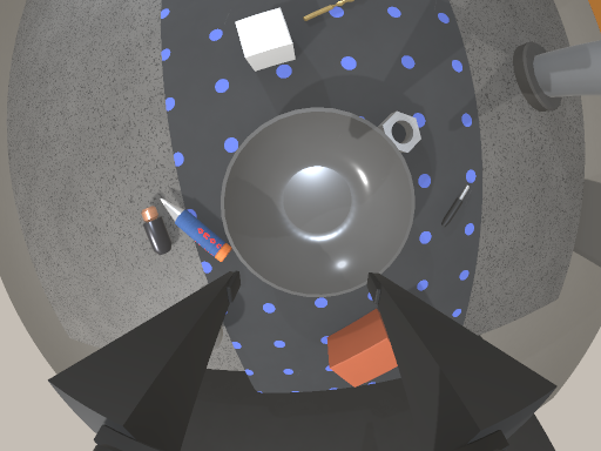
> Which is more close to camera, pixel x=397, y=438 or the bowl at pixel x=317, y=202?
bowl at pixel x=317, y=202
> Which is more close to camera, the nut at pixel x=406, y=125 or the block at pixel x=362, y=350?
nut
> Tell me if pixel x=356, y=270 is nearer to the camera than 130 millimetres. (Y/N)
N
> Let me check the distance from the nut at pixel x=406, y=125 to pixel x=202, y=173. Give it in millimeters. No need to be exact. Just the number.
193
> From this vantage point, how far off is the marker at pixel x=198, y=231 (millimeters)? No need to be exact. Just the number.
213
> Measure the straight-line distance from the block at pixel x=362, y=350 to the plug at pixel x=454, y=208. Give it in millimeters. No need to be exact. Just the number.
169
